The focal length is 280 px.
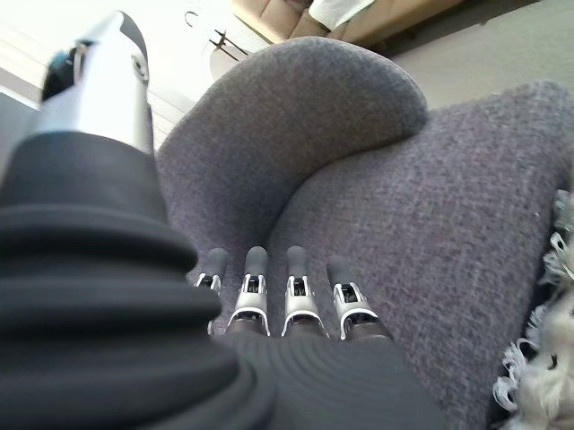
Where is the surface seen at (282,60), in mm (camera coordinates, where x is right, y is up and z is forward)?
(33, 290, 599)

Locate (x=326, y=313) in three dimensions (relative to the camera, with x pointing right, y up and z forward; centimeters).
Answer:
(10.0, -19.7, 47.2)

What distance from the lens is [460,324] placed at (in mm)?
327

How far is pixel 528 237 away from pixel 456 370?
181 mm

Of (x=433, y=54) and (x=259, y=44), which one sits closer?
(x=433, y=54)

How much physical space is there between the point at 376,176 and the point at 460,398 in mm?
363

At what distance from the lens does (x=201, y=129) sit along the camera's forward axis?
0.76m

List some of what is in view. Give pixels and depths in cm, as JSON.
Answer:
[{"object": "armchair seat", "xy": [430, 243], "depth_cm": 39.7}]

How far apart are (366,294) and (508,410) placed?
18.5 cm

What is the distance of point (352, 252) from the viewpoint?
0.50m

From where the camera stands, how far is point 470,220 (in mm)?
375

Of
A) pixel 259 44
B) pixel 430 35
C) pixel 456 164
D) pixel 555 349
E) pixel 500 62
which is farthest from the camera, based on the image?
pixel 259 44

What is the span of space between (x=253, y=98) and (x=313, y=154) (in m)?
0.21

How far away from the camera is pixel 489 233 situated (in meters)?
0.36

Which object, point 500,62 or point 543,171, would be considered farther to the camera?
point 500,62

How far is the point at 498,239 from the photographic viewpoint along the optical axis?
349 mm

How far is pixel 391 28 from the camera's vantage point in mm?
1322

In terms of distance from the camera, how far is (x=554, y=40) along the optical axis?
0.82 m
